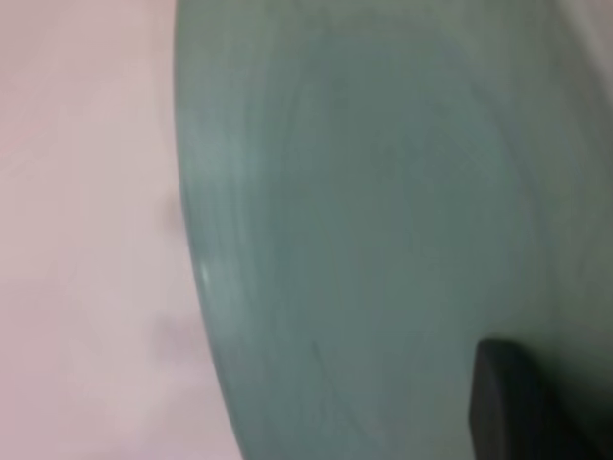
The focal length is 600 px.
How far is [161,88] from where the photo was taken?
0.336 metres

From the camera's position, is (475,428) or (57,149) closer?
(475,428)

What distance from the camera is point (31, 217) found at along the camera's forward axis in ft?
1.068

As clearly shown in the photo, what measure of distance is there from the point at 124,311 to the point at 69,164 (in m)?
0.087

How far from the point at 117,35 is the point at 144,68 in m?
0.022

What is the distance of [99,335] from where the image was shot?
337mm

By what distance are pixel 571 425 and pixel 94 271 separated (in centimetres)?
28.9

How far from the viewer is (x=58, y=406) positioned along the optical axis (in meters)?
0.335

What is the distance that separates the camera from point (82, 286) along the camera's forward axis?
333 millimetres

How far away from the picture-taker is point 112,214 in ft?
1.098

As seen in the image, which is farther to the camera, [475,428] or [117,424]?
[117,424]

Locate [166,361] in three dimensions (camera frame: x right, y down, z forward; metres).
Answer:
(-0.081, 0.076, 0.346)

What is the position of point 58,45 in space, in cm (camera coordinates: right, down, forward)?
(-13.3, -9.9, 32.4)

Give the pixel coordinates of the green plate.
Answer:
(386, 221)

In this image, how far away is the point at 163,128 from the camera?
33.7 centimetres

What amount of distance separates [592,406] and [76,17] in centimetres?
31.3

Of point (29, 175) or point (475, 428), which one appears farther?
point (29, 175)

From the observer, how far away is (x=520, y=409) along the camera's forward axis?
0.096 metres
